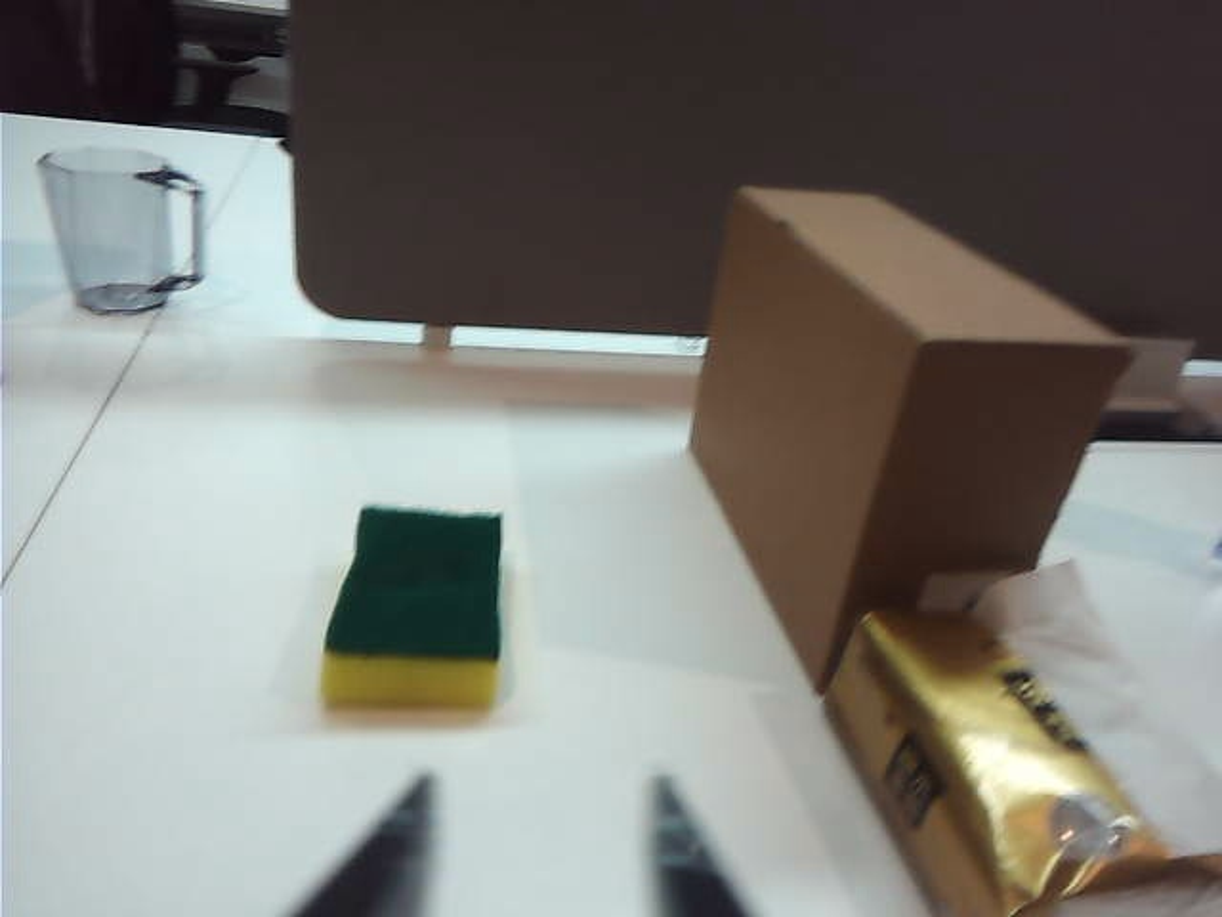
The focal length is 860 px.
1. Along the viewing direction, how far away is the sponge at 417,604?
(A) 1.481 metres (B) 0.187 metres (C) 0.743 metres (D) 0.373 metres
D
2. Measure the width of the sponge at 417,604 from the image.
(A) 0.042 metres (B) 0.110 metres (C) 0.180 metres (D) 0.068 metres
D
